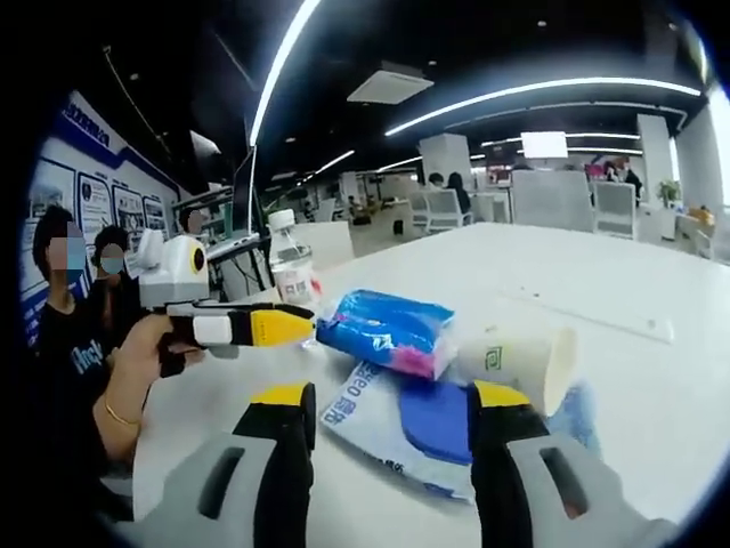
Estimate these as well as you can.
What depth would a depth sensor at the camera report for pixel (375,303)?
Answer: About 25.4 cm
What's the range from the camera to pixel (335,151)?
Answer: About 518.5 cm
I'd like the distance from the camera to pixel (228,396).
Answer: About 21.6 cm
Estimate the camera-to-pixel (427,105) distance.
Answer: About 370.3 cm
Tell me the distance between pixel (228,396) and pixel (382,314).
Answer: About 21.1 cm
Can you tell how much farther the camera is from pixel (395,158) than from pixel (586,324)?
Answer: About 493.9 cm
